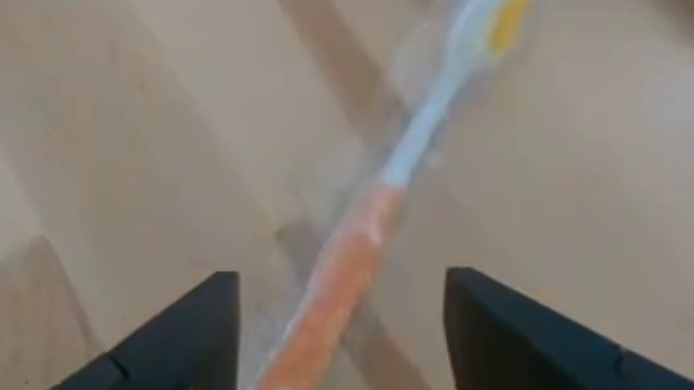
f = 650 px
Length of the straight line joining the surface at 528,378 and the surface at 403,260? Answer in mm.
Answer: Looks like 71 millimetres.
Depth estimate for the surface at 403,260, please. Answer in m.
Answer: It's about 0.151 metres away.
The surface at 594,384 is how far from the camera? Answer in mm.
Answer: 69 millimetres from the camera.
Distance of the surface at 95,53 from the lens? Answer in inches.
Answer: The camera is 6.1 inches from the surface at 95,53.
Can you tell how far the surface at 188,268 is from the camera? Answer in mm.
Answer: Around 144 millimetres.
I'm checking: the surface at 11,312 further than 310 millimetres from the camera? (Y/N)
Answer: N
